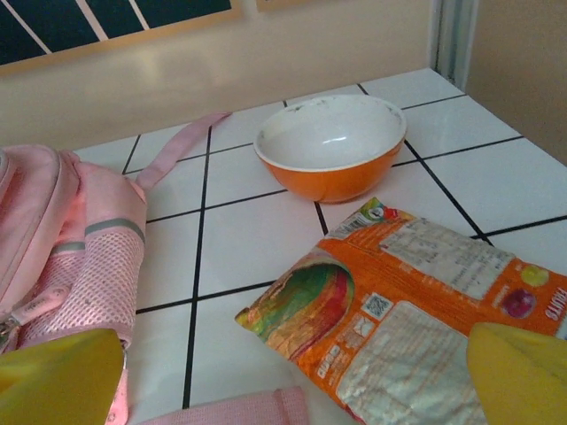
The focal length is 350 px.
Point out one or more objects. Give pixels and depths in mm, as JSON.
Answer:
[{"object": "round bowl", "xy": [330, 142], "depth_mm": 316}]

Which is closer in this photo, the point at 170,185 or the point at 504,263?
the point at 504,263

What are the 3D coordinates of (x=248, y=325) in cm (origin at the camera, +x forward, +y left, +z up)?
(19.6, 1.9, -6.1)

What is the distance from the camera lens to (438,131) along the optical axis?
1.119ft

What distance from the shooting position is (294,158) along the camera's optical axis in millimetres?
311

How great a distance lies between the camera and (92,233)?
24.3cm

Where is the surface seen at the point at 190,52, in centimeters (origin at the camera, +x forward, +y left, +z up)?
(45.1, 12.0, 21.2)

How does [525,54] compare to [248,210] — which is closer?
[248,210]

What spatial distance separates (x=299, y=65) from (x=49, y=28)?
0.31 m

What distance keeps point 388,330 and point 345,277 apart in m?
0.04

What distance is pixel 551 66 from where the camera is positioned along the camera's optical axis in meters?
0.33

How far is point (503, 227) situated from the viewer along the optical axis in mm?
236

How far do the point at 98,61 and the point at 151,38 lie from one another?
7.5cm

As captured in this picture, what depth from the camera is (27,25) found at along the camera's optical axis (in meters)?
0.41

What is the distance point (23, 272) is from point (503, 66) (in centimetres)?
49.2

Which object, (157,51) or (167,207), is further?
(157,51)

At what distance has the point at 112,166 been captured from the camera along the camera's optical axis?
0.42m

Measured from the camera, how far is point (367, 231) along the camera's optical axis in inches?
8.59
